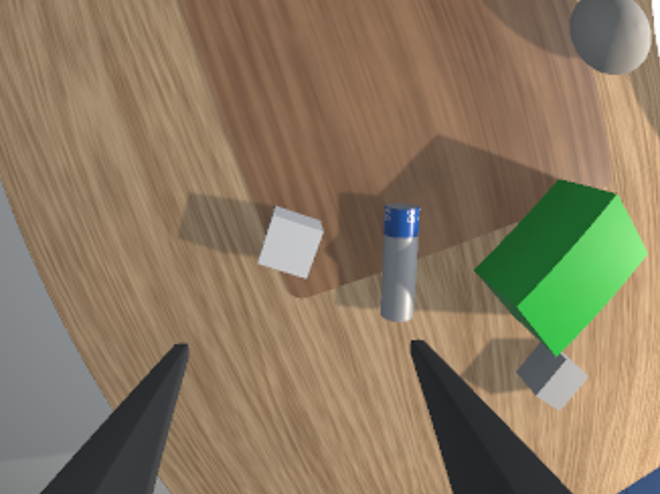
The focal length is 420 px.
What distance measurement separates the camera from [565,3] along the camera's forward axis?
0.748ft

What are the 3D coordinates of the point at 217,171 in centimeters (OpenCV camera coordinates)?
(-6.7, -4.5, 24.3)

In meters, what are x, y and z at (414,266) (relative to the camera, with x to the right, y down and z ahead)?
(0.050, 0.011, 0.249)

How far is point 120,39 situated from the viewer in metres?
0.214

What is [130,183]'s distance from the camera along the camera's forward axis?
23.9 centimetres

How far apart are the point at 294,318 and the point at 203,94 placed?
0.499ft

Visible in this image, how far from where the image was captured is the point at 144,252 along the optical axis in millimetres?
252

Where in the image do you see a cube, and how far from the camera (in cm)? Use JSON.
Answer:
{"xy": [290, 241], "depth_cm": 22.8}

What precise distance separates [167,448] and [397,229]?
24.7 cm

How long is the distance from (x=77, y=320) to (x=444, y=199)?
26.4 cm

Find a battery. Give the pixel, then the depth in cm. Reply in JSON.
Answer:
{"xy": [399, 262], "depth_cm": 24.5}

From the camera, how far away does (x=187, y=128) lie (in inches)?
9.22

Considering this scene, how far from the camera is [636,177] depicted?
0.877ft

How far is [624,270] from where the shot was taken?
21.6 centimetres

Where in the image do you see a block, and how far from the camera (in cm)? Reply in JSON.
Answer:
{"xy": [563, 262], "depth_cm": 21.0}

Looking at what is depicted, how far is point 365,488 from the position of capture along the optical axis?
0.323m
